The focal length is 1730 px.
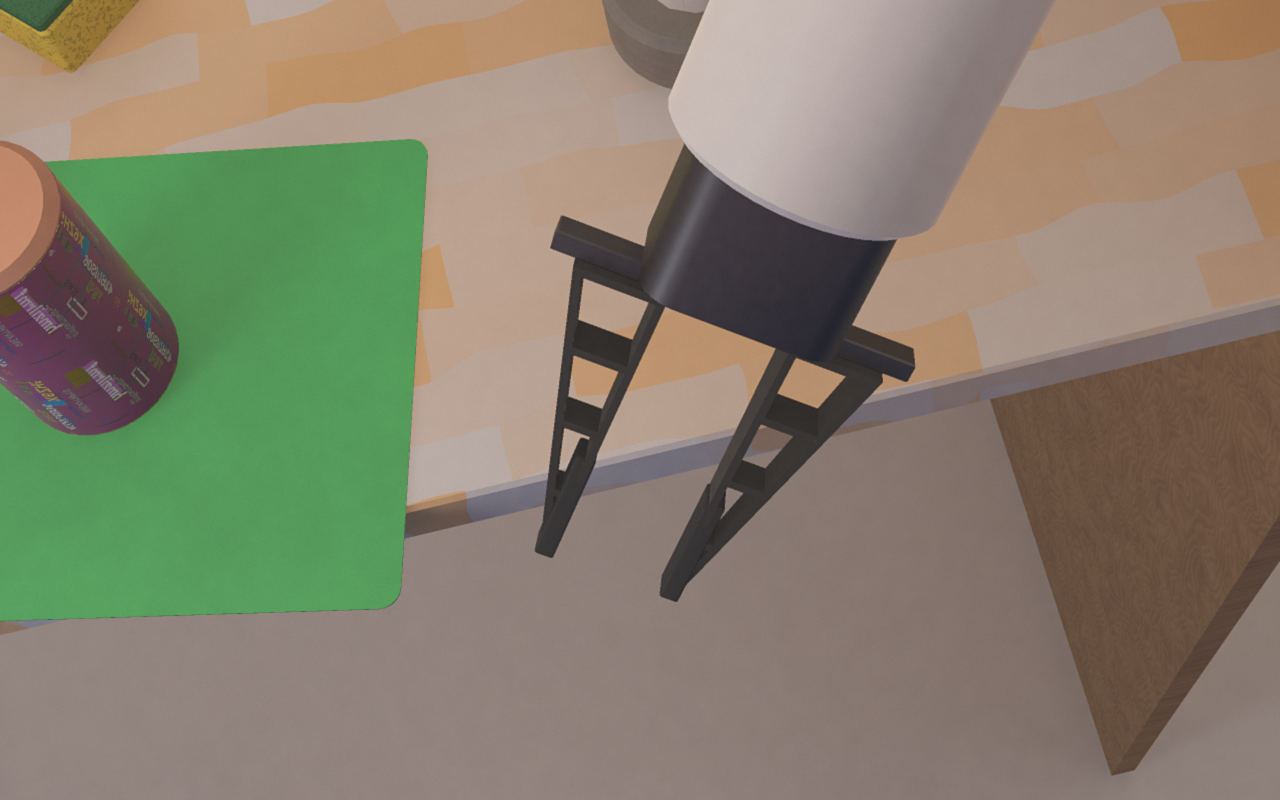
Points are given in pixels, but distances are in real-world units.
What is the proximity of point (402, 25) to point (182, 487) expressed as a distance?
22.6 cm

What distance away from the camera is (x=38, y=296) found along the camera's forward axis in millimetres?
596

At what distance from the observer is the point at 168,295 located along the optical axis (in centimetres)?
71.3

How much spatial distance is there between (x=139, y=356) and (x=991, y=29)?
0.40 metres

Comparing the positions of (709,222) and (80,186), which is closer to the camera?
(709,222)

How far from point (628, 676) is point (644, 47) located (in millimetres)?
934

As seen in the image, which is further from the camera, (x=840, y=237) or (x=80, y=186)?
(x=80, y=186)

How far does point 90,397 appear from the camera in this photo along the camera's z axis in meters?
0.66

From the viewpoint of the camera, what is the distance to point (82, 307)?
0.62 metres

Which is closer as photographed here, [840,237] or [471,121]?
[840,237]

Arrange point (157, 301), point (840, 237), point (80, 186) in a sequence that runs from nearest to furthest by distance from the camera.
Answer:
point (840, 237) < point (157, 301) < point (80, 186)

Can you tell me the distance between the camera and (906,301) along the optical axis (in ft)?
2.21

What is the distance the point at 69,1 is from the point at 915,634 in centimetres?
100.6

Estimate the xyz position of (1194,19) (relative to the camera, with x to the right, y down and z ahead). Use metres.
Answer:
(0.227, -0.156, 0.709)

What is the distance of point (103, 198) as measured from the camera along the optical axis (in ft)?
2.42

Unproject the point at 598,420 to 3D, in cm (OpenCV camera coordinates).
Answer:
(-1.2, 0.6, 48.2)

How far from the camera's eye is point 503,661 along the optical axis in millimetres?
1568

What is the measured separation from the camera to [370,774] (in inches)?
60.67

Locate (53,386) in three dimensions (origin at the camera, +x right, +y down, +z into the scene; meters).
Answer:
(-0.218, -0.005, 0.644)

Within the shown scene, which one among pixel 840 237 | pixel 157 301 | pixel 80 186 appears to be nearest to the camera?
pixel 840 237

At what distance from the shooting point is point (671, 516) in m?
1.60

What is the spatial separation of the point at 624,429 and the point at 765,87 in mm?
287

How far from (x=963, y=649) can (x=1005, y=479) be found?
6.52 inches
